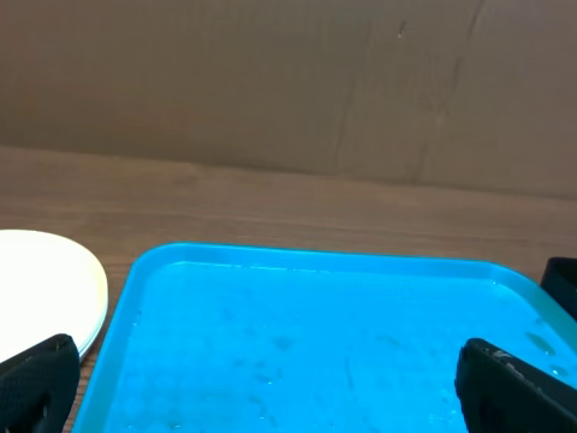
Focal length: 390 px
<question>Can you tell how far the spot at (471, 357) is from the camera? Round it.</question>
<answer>0.09 metres</answer>
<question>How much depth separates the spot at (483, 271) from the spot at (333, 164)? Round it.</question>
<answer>0.19 metres</answer>
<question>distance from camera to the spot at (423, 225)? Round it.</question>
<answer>0.53 metres</answer>
